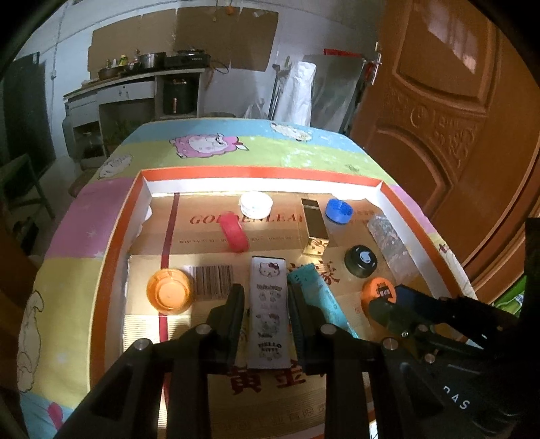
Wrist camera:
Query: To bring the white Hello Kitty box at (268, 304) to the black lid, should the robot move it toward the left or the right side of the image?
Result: Right.
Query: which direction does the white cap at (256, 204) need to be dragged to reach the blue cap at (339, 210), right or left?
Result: Right.
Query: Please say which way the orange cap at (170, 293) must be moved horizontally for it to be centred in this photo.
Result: Right.
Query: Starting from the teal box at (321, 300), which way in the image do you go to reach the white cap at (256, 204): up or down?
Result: Up.
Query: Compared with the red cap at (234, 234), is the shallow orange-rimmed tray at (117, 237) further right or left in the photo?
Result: Left.
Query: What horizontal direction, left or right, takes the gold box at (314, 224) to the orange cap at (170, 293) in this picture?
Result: Left.
